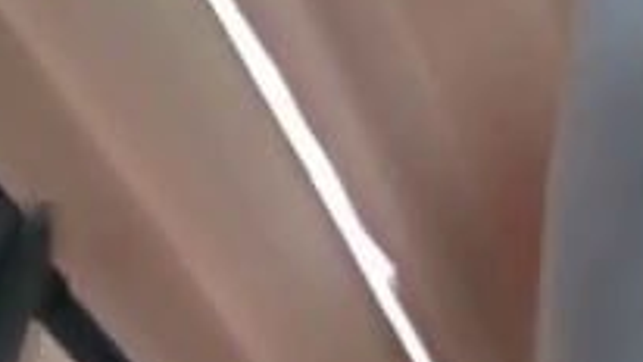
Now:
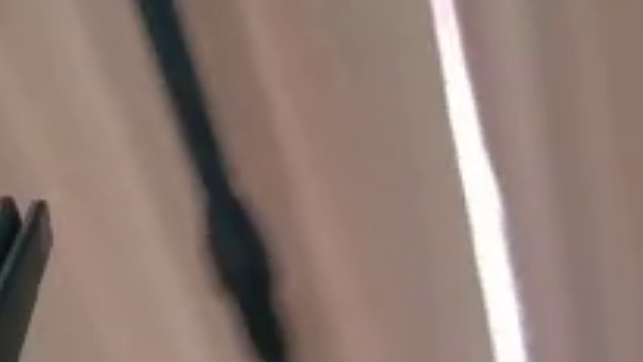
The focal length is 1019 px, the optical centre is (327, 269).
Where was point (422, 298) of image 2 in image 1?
[234, 191]
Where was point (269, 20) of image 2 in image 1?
out of view
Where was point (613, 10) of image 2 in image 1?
out of view
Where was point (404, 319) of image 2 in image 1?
[222, 218]
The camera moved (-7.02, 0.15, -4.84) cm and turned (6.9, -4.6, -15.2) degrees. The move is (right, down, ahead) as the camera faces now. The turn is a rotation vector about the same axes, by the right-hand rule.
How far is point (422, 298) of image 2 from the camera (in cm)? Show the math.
Match in image 1: (234, 191)
Lens distortion: small
Without the rotation = (234, 191) rotated by (-6.9, 4.6, 15.2) degrees = (323, 302)
Parallax in x = 323 - 422 = -99 px
Pixels from centre = 323 - 327 = -4 px
Depth = (focal length * move right - pixels from centre * move ahead) / parallax = (1019 * (-7.02) - (-4) * (-4.84)) / (-99) = (-7153.38 - 19.36) / (-99) = -7172.74 / (-99) = 72.5 cm
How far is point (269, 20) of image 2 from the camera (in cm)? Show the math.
Match in image 1: out of view, so can't triangulate
Depth by eye ≈ 59.7 cm
